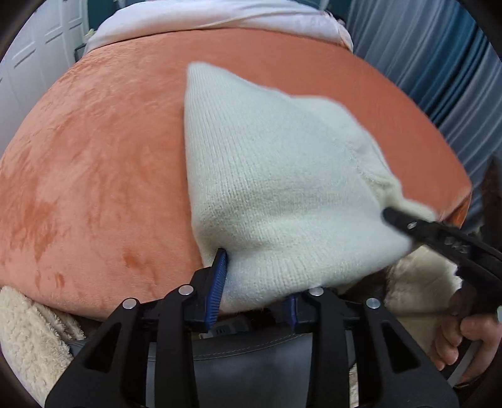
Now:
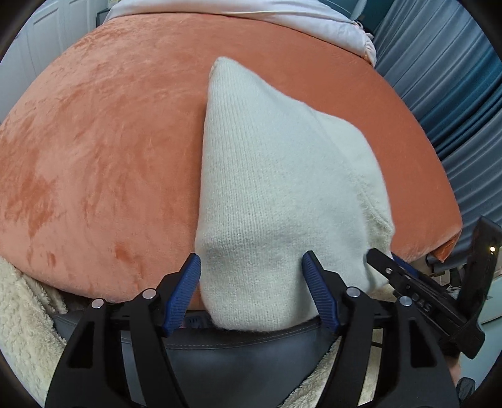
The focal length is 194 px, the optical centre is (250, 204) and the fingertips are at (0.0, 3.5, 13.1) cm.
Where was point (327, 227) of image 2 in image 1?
[325, 191]
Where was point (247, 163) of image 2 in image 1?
[229, 143]
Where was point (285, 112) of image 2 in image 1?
[261, 99]
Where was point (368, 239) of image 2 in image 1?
[377, 201]
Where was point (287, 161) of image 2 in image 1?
[269, 136]
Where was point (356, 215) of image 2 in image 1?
[354, 179]
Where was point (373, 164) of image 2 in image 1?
[359, 132]
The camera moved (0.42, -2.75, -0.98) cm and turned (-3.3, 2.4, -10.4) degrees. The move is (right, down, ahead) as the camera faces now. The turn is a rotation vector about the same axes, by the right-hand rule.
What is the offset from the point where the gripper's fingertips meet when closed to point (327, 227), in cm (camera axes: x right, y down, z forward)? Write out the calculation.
In image 1: (325, 191)
Lens distortion: small
Without the rotation = (325, 191) rotated by (3.3, -2.4, 10.4) degrees = (318, 193)
Disparity in y = 193 - 227 = -34 px
Pixels from centre = 193 - 204 = -11 px
Depth = (focal length * move down - pixels from centre * move ahead) / disparity = (194 * (-2.75) - (-11) * (-0.98)) / (-34) = (-533.5 - 10.78) / (-34) = -544.28 / (-34) = 16.0 cm
Right of the camera ≈ 6.7 cm
Down from the camera ≈ 2.0 cm
Offset = (right, down, depth) - fingertips = (6.7, 2.0, 16.0) - (0.0, 3.5, 13.1) = (6.7, -1.5, 2.9) cm
Is that point where the fingertips would close? no
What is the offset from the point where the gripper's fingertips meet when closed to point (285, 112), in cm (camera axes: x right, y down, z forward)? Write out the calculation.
In image 1: (261, 99)
Lens distortion: too large to triangulate
Depth by eye ≈ 19.1 cm
Right of the camera ≈ 3.8 cm
Down from the camera ≈ -9.9 cm
Offset = (right, down, depth) - fingertips = (3.8, -9.9, 19.1) - (0.0, 3.5, 13.1) = (3.8, -13.4, 6.0) cm
Is that point where the fingertips would close? no
